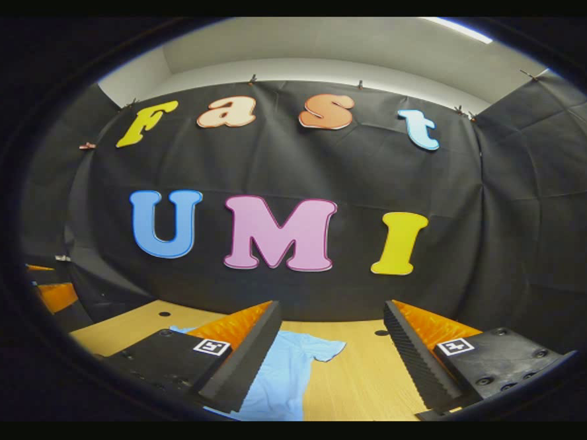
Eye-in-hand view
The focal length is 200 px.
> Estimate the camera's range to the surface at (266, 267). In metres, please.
roughly 0.672 metres
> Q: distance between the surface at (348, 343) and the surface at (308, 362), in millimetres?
roughly 183 millimetres
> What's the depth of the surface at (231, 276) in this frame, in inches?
roughly 26.9 inches
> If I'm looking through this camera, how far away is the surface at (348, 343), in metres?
roughly 0.558 metres
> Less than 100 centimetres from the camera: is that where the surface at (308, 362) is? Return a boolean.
true
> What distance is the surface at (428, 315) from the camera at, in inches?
roughly 3.6 inches
